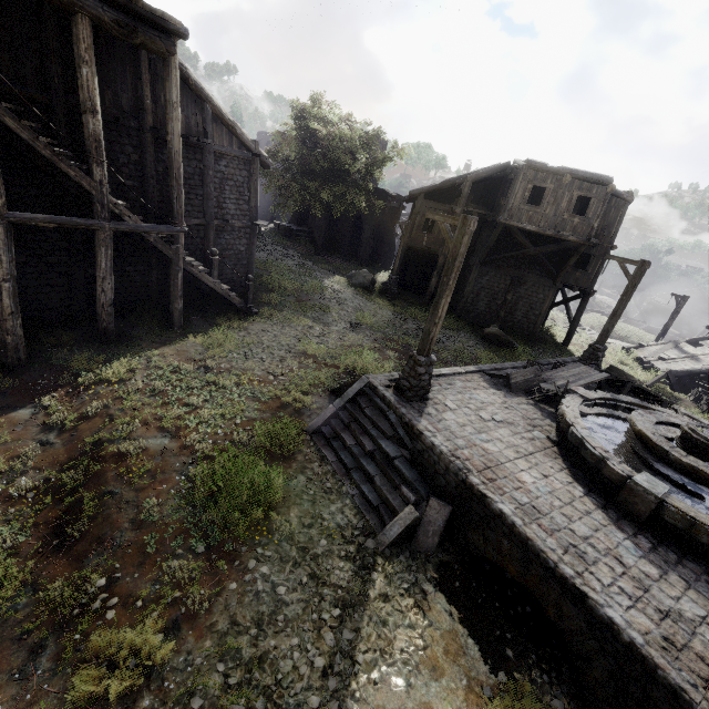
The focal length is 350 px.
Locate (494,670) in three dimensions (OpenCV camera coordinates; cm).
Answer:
(223, 504, 564)

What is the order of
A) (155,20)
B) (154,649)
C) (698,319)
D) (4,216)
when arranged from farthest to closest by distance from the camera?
(698,319)
(155,20)
(4,216)
(154,649)

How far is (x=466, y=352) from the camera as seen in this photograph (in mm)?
18438

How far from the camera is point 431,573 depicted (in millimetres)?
6914

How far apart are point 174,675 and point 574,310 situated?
65237 millimetres

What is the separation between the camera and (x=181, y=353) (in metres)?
12.2

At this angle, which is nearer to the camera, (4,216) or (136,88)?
(4,216)

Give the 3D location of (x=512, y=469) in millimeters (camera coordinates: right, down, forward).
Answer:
(3540, 2571, 7949)

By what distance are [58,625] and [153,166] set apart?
1346 cm

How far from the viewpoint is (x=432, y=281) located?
2342cm

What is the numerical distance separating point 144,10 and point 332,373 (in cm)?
1138

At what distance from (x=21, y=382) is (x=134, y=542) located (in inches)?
254

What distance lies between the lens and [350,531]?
7.36 metres

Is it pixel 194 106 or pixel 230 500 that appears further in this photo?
pixel 194 106

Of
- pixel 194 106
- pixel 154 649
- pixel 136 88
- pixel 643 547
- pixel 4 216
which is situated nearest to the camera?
pixel 154 649

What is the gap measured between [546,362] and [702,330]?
44.0 m

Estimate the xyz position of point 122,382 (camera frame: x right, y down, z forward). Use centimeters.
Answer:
(-660, 80, 1008)

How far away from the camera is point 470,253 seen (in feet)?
81.3

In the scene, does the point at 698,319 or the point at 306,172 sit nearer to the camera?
the point at 306,172

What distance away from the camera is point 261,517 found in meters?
7.18

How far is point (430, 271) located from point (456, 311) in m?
7.83

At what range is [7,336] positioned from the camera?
9.44m

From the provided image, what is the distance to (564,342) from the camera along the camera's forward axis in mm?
23609
